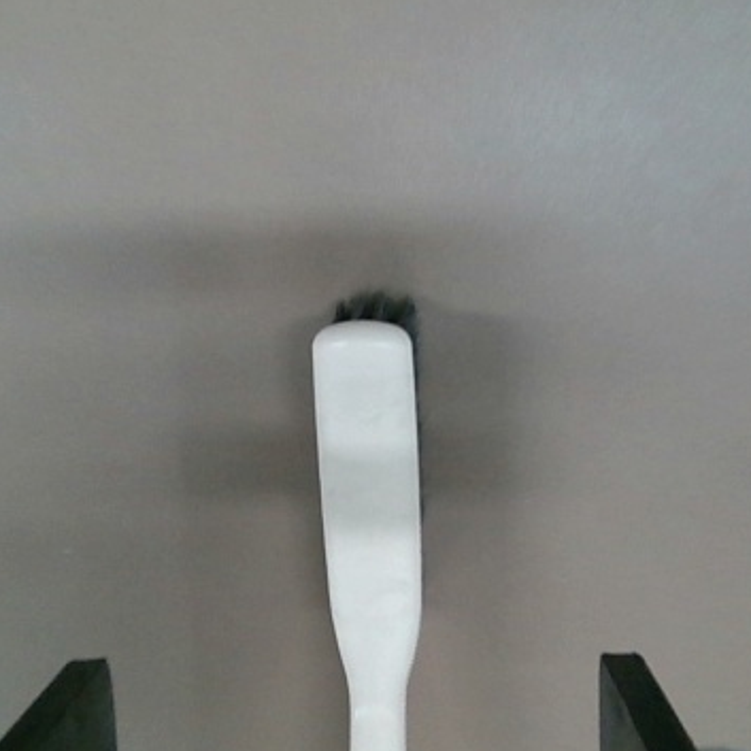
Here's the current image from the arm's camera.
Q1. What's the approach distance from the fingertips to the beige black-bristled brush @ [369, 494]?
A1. ~14.7 centimeters

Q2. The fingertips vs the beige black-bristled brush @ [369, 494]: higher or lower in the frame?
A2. lower

